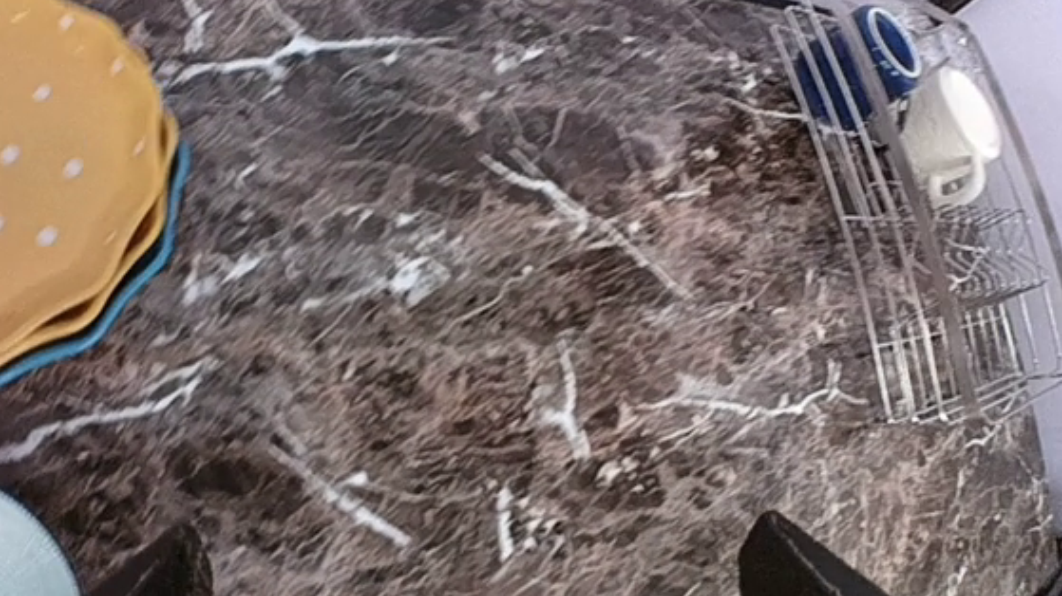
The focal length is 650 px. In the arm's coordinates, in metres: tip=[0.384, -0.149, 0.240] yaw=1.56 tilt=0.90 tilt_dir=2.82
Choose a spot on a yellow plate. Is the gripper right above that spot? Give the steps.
Yellow plate: pixel (16, 107)
Where the gripper would land: (307, 515)
Error right in the image ≈ -0.164 m
Error up in the image ≈ 0.167 m
Image right, in the arm's axes = (cos(yaw), sin(yaw)) = (cos(1.56), sin(1.56)) = (0.011, 1.000)
Image up, in the arm's axes = (-sin(yaw), cos(yaw)) = (-1.000, 0.011)
Move = error right × image right + error up × image up = -0.164 × (0.011, 1.000) + 0.167 × (-1.000, 0.011) = (-0.169, -0.162) m
Goal = tip + move = (0.384, -0.149) + (-0.169, -0.162) = (0.215, -0.311) m
Distance to move = √((-0.169)² + (-0.162)²) = 0.234 m
Lined up (within 0.02 m)? 0.234 ≥ 0.02, so no
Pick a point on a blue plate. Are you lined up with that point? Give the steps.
Blue plate: pixel (151, 264)
Where the gripper would land: (307, 515)
Error right in the image ≈ -0.081 m
Error up in the image ≈ 0.102 m
Image right, in the arm's axes = (cos(yaw), sin(yaw)) = (cos(1.56), sin(1.56)) = (0.011, 1.000)
Image up, in the arm's axes = (-sin(yaw), cos(yaw)) = (-1.000, 0.011)
Move = error right × image right + error up × image up = -0.081 × (0.011, 1.000) + 0.102 × (-1.000, 0.011) = (-0.103, -0.080) m
Goal = tip + move = (0.384, -0.149) + (-0.103, -0.080) = (0.281, -0.229) m
Distance to move = √((-0.103)² + (-0.080)²) = 0.130 m
Lined up (within 0.02 m)? 0.130 ≥ 0.02, so no
